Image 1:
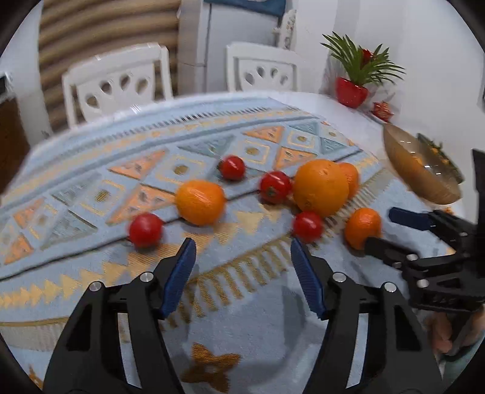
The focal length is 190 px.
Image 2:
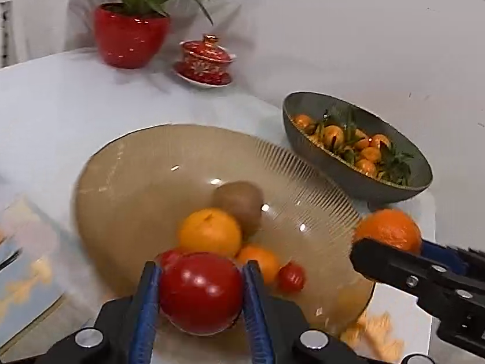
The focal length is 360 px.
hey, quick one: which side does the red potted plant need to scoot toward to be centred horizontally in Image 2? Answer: right
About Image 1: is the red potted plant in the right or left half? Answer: right
